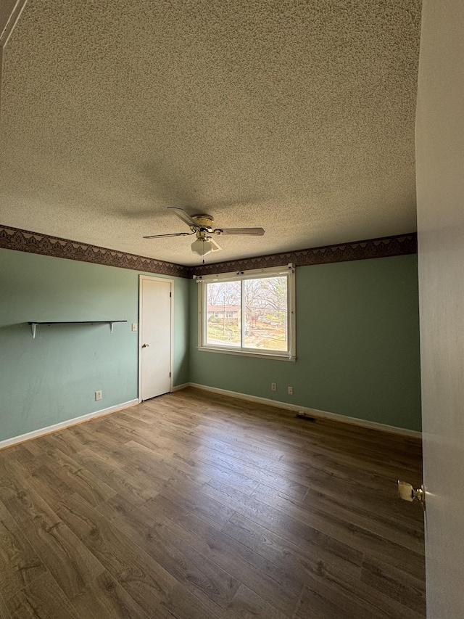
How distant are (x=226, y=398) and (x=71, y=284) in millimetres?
2947

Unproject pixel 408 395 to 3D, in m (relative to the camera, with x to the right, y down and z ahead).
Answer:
(2.09, 1.02, 2.86)

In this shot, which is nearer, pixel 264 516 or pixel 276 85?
pixel 276 85

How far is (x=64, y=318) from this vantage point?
3.15m

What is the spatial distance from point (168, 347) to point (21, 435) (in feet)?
7.35

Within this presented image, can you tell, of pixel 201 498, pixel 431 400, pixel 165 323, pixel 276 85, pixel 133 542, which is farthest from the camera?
pixel 165 323

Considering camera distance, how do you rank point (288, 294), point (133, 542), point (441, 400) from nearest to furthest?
point (441, 400)
point (133, 542)
point (288, 294)

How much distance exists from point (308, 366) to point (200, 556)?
8.32 ft

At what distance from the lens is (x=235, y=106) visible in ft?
3.59

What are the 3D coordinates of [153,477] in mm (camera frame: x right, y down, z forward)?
(-699, 1494, 2146)

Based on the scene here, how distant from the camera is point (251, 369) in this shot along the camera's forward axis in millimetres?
4066

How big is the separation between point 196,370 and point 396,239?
3857mm

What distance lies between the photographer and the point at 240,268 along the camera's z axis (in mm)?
4219

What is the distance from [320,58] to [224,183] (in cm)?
95

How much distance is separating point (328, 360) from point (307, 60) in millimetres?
3167

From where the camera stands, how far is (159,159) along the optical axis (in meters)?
1.47

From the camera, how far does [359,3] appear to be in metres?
0.73

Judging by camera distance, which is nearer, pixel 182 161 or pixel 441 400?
pixel 441 400

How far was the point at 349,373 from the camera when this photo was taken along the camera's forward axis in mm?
3225

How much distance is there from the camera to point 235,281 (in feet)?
14.3

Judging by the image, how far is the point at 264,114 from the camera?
114cm

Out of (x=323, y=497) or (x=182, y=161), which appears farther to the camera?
(x=323, y=497)

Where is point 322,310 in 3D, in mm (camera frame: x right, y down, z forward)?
(1298, 21, 3445)
